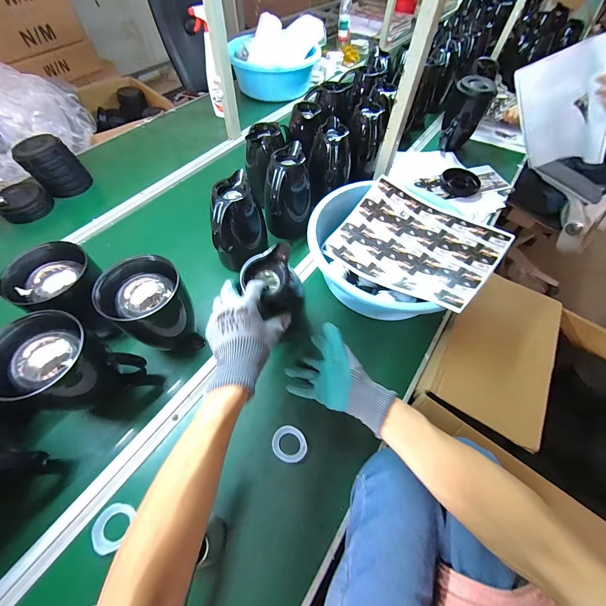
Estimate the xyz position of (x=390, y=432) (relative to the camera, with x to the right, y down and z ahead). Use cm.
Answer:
(11.5, 17.1, 36.7)

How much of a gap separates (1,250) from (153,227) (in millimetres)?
412

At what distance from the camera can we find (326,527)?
449mm

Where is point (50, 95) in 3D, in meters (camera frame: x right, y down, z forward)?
(-1.014, -0.831, 1.110)

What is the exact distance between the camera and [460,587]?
1.137ft

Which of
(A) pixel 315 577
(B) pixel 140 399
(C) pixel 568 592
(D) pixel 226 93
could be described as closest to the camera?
(C) pixel 568 592

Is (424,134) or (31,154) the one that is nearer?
(31,154)

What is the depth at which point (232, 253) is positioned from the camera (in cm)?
65.4

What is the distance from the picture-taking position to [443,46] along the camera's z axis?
113.1 centimetres

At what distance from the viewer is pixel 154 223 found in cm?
81.0

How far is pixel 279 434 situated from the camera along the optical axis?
1.657ft

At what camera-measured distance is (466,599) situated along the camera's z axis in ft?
1.10

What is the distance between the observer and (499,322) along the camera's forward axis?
641 millimetres

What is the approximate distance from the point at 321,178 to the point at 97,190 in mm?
731

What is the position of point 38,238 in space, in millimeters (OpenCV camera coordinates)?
(-789, -191, 825)

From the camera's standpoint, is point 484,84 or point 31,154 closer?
point 31,154

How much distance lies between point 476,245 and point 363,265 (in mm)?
246

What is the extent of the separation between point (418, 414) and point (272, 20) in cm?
169.7

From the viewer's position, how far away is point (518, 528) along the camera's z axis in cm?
27.2

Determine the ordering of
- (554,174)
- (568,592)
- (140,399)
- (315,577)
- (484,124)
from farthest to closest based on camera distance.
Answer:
(484,124)
(554,174)
(140,399)
(315,577)
(568,592)

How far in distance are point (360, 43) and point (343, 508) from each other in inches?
83.87

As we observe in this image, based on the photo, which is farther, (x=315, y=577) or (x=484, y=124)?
(x=484, y=124)

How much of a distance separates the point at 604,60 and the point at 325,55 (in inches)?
41.91
